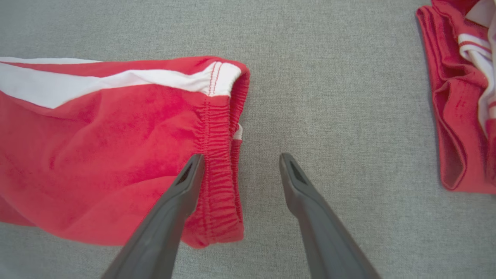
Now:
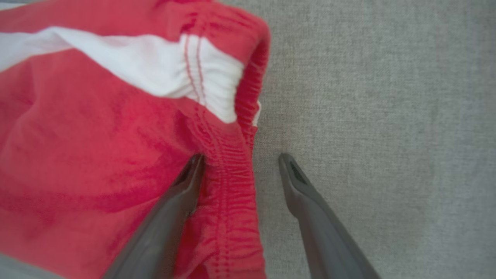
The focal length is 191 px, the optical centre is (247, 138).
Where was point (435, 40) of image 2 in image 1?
[354, 87]
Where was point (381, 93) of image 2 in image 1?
[322, 120]
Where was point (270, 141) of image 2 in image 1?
[251, 151]
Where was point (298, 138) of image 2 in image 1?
[270, 149]
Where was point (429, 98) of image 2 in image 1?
[354, 122]
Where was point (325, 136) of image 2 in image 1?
[287, 148]
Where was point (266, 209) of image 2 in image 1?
[248, 200]
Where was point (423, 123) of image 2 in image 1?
[351, 138]
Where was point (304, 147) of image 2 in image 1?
[274, 155]
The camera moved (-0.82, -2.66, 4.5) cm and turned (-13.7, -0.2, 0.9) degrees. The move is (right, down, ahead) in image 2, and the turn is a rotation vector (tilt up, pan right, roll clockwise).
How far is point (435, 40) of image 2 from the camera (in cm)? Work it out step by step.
Match in image 1: (354, 87)
Lens distortion: too large to triangulate
Depth by eye ≈ 8.7 cm
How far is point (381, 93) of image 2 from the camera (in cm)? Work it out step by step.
Match in image 1: (322, 120)
Lens distortion: small
Corrected for the turn = (322, 120) rotated by (13.7, 0.2, -0.9) degrees = (326, 71)
Disparity in x = 326 − 381 = -55 px
Pixels from centre = 326 − 247 = 79 px
Depth = (focal length × move right − pixels from centre × move ahead) / disparity = (191 × (-0.82) − 79 × 4.5) / (-55) = (-156.62 − 355.5) / (-55) = -512.12 / (-55) = 9.3 cm
